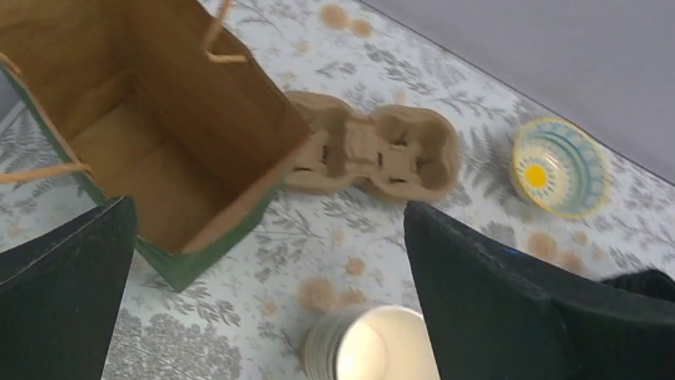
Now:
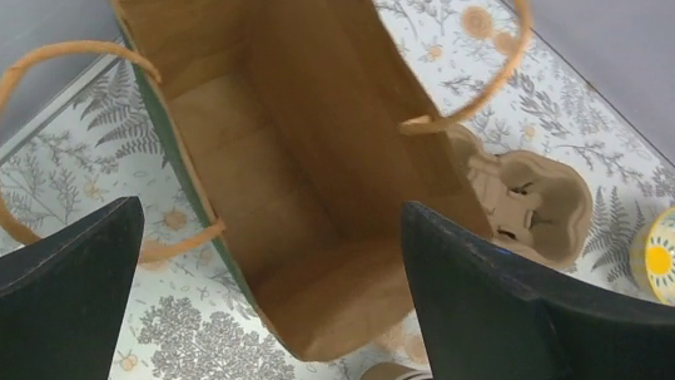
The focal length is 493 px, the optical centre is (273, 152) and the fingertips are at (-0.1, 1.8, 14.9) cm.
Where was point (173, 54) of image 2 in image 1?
[60, 88]
